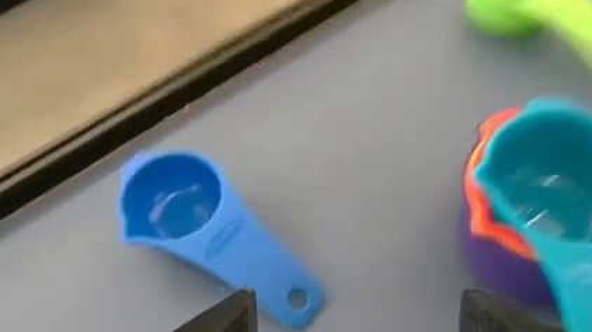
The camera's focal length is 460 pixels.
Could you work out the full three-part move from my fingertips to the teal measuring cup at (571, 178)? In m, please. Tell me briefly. About 0.113 m right, 0.004 m up and 0.119 m forward.
